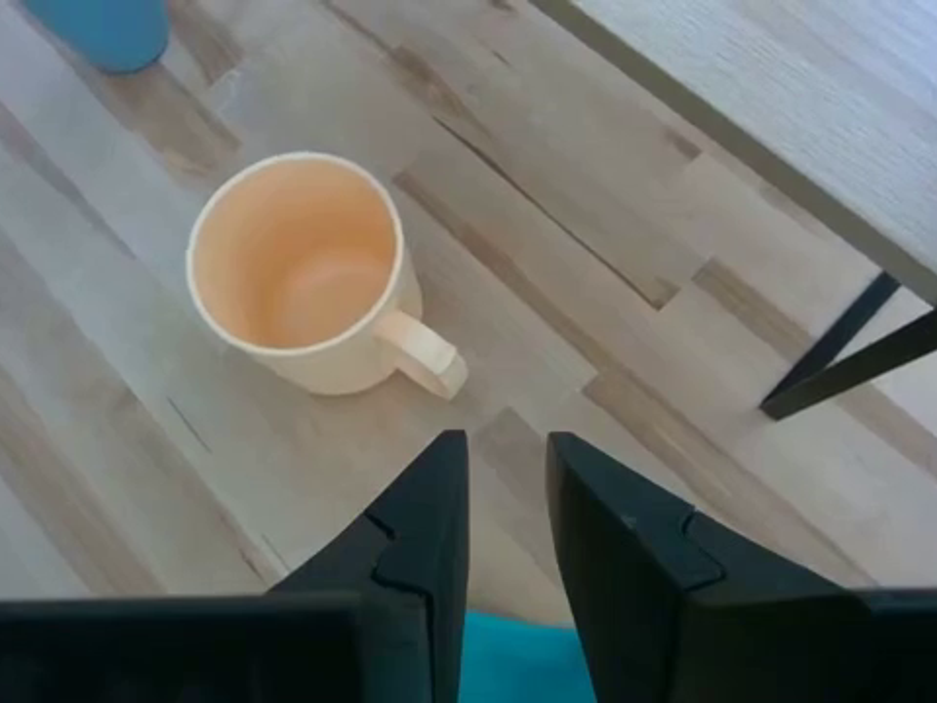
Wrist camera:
Prompt: To keep clear of the blue cup near (116, 30), should the operator jog the gripper to the right or left, as seen in the camera image?
1. left
2. right
Response: 2

Prompt: To blur out the blue cup near (116, 30) for privacy, which half of the image should I blur, left or right?
1. left
2. right
Response: 1

